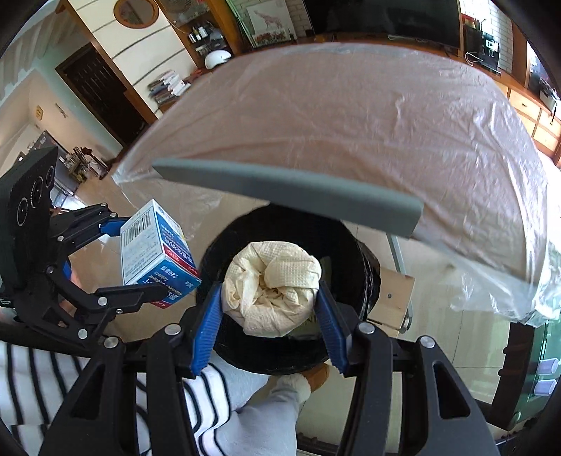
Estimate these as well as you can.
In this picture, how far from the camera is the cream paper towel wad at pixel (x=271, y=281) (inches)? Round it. It's roughly 4 inches from the lens.
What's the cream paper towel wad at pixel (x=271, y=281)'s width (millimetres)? That'd be about 51 millimetres.
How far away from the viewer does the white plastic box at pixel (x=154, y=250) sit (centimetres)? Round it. It's about 14 centimetres away.
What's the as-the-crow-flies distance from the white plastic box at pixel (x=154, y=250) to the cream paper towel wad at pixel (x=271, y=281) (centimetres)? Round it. About 9 centimetres, straight-line.
